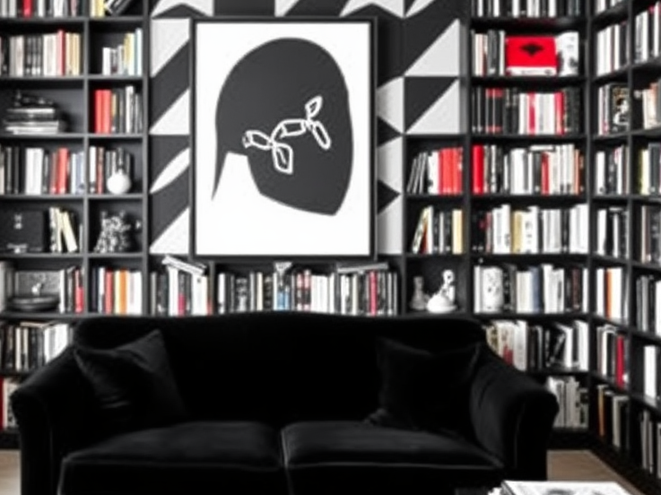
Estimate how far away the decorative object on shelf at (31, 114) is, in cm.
547.7
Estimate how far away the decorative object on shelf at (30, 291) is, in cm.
553.9
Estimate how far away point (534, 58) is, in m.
5.430
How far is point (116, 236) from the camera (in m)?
5.484
